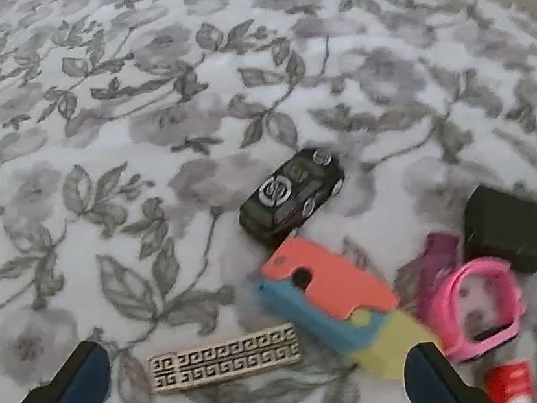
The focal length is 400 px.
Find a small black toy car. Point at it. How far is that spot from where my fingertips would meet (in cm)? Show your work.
Where the fingertips would meet: pixel (254, 342), depth ≈ 13.1 cm
Small black toy car: pixel (301, 185), depth ≈ 22.4 cm
Ahead = object depth − fingertip depth = 22.4 − 13.1 = 9.3 cm
Right of the fingertips ≈ 2.6 cm
Down from the fingertips ≈ -6.4 cm
Distance = √(ahead² + right² + down²) = √(9.3² + 2.6² + (-6.4)²) = 11.6 cm
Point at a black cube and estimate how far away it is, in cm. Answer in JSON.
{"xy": [506, 226], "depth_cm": 19.2}
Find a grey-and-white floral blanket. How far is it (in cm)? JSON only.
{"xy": [52, 191], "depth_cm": 28.3}
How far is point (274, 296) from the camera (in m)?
0.207
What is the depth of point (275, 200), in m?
0.220
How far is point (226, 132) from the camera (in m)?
0.281
